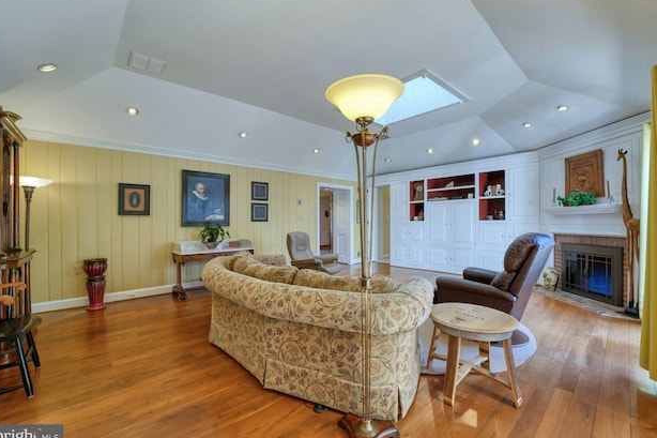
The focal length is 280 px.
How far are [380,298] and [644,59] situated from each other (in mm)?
3214

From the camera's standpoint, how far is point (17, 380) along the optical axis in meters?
2.21

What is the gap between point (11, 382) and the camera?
2.18 metres

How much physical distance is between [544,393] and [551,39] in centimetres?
295

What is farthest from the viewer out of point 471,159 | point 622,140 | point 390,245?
point 390,245

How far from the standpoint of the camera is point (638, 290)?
3.46 m

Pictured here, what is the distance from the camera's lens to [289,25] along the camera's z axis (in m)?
2.64

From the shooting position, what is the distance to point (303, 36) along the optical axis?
2798mm

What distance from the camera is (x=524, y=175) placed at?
5425 millimetres

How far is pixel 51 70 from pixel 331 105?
3.21m

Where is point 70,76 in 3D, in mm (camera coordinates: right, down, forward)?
(-2847, -1569, 3180)

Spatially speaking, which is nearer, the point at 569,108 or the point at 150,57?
the point at 150,57

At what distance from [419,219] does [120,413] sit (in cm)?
653

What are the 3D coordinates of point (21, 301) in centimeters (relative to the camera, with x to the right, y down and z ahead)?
(-294, 79, 276)

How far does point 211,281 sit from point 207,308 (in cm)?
165

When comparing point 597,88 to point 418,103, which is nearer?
point 597,88

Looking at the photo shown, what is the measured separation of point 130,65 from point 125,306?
10.4 feet

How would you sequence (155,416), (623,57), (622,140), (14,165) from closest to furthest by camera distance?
(155,416)
(623,57)
(14,165)
(622,140)

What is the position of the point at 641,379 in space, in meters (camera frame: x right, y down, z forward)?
(2.36, 1.21, 2.11)

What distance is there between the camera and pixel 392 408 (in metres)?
1.69

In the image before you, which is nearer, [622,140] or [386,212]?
[622,140]

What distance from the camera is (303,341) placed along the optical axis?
6.21 ft

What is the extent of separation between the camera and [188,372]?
2313 millimetres
